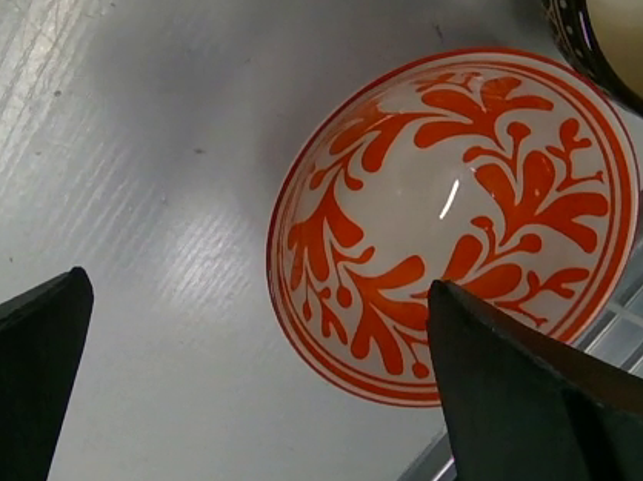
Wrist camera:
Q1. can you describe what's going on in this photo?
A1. a white bowl with orange-red leafy patterns sits on a shiny, scuffed grey surface. two dark gripper fingers reach in from the bottom, one of them overlapping the bowl's edge. part of a dark patterned round item with a pale inside shows in the top right corner, and there's a pale plastic or metal grid-like thing at the lower right.

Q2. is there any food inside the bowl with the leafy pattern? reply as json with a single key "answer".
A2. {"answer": "no"}

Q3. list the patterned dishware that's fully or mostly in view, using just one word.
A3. bowl

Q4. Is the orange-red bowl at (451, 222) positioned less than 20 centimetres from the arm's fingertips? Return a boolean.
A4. True

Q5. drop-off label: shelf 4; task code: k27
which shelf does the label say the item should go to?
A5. shelf 4

